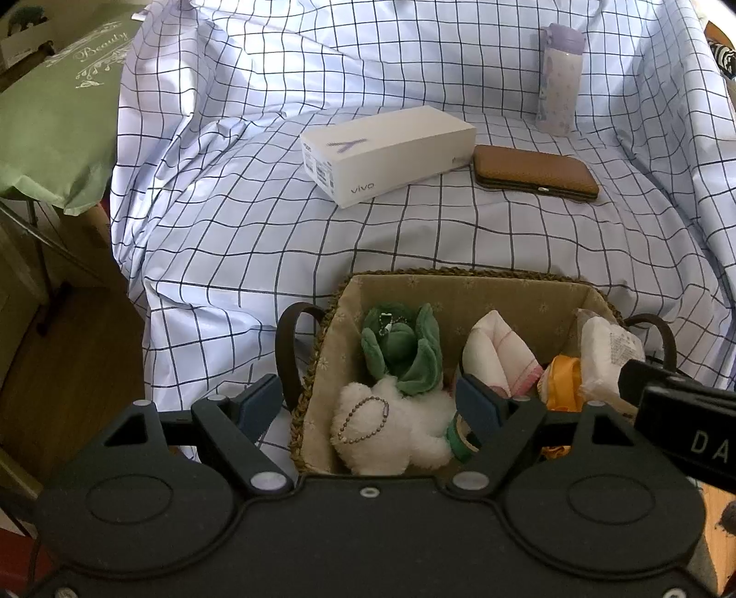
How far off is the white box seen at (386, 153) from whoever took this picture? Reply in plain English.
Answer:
The white box seen at (386, 153) has a depth from the camera of 12.2 inches.
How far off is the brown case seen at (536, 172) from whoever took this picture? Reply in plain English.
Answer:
The brown case seen at (536, 172) has a depth from the camera of 12.8 inches.
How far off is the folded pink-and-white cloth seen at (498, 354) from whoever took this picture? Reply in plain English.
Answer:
The folded pink-and-white cloth seen at (498, 354) has a depth from the camera of 9.6 inches.
